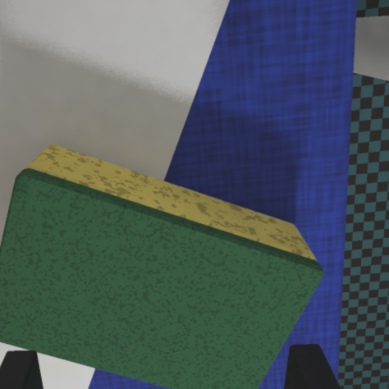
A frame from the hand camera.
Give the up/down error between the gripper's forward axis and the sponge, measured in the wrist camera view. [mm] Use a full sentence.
In the wrist view, the vertical jog that puts the tool tip in line with the sponge is 3 millimeters up.
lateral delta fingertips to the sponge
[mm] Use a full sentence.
The lateral shift required before the jaws line up with the sponge is 6 millimeters to the left.
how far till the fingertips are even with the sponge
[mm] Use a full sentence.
The remaining forward travel before the fingers are even with the sponge is 40 millimeters.
